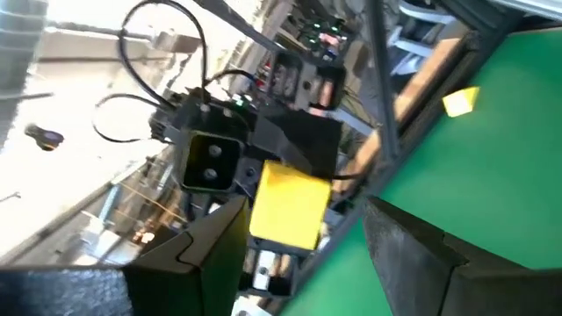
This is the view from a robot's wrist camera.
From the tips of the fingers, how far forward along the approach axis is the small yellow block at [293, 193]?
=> 2.5 centimeters.
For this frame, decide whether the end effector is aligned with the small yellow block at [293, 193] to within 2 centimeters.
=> Yes.
